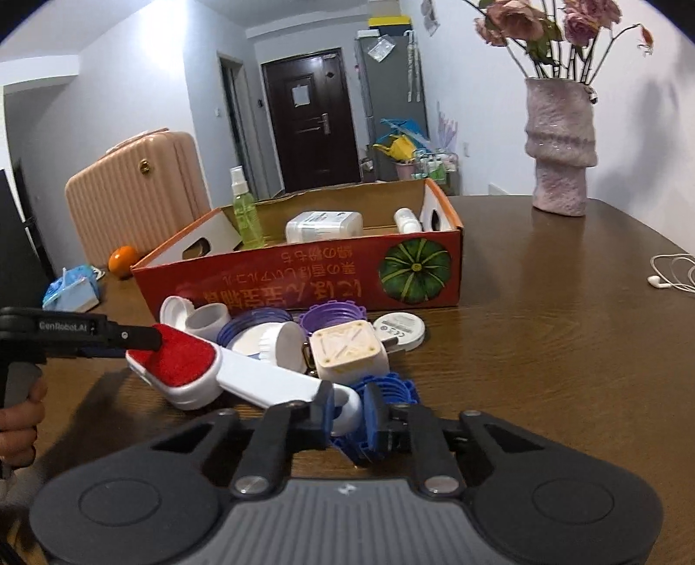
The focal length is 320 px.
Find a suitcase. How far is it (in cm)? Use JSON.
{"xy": [135, 196], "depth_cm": 48.0}
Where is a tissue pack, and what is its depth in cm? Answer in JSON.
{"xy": [72, 289], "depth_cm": 37.5}
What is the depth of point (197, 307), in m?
0.302
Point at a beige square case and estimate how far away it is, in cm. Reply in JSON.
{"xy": [350, 348], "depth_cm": 19.6}
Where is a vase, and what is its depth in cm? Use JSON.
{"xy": [558, 144], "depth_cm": 38.3}
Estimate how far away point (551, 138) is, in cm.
38.9
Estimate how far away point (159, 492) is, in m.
0.047
